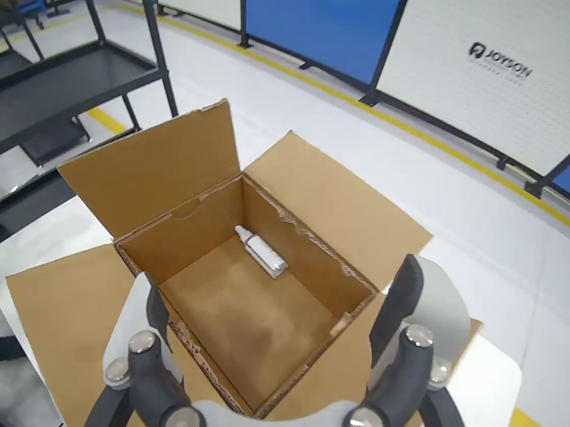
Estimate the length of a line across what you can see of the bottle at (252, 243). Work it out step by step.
Actual size ~ 14.0 cm
Endpoints: (235, 226), (282, 273)
Size in pixels = sqrt((282 - 235)**2 + (273 - 226)**2) = 66 px
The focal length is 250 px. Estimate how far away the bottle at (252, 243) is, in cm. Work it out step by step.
Depth = focal length * actual size / size in pixels = 250 * 14.0 / 66 = 53.0 cm
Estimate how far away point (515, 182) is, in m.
1.82
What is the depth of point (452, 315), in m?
0.08
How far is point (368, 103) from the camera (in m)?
2.13
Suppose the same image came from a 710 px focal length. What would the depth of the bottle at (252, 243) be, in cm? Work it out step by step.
Depth = focal length * actual size / size in pixels = 710 * 14.0 / 66 = 150.6 cm
